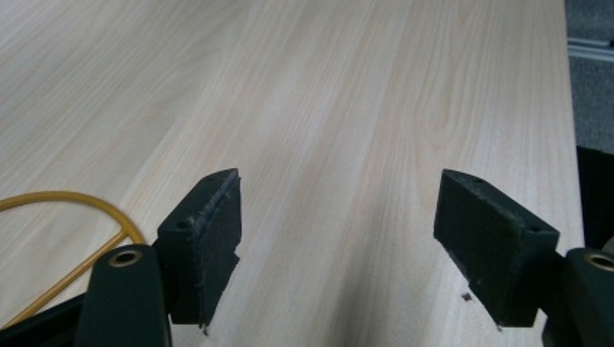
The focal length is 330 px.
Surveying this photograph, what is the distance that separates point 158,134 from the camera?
8.13 inches

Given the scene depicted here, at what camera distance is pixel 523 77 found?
0.203m

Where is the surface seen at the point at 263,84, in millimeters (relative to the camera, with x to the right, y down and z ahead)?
(-29, -60, 220)

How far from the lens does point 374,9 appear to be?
254 millimetres

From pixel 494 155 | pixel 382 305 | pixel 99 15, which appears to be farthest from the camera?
pixel 99 15

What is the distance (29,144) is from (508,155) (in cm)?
29.3

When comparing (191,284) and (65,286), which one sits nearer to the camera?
(191,284)

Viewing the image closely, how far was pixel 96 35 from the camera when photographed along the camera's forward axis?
10.65 inches

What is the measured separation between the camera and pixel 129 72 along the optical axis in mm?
241

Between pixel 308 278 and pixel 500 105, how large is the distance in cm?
15.2

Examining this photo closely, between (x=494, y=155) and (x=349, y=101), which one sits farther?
(x=349, y=101)

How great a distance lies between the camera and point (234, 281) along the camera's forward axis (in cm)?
15.4

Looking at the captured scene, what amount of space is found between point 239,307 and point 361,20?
216 mm

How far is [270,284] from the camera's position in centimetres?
15.2

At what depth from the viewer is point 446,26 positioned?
0.235 metres

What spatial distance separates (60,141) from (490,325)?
26.2 centimetres

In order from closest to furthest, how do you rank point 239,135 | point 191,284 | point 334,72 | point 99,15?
point 191,284, point 239,135, point 334,72, point 99,15

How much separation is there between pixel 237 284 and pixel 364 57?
167mm

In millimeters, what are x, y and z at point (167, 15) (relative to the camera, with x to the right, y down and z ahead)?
(-119, -134, 276)

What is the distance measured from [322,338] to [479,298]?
0.256 ft

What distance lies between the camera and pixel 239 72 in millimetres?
229

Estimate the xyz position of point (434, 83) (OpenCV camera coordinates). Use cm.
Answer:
(8.2, -5.8, 20.7)

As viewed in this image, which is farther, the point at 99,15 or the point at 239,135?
the point at 99,15
